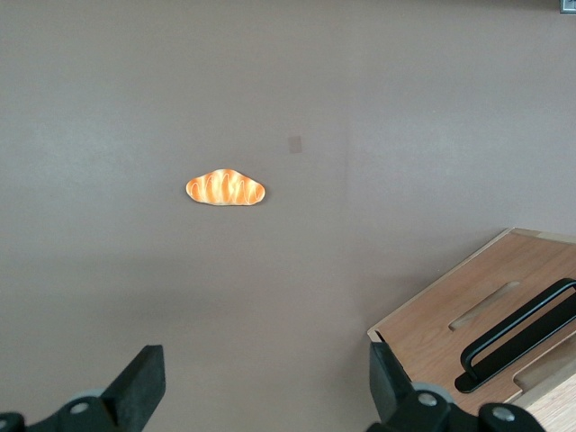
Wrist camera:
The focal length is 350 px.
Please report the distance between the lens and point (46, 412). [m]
0.651 m

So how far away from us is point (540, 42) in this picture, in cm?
62.2 cm

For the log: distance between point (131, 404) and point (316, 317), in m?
0.558 m

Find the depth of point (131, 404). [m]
0.117 m

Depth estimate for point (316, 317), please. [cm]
65.3 cm

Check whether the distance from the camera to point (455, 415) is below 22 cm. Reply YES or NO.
YES

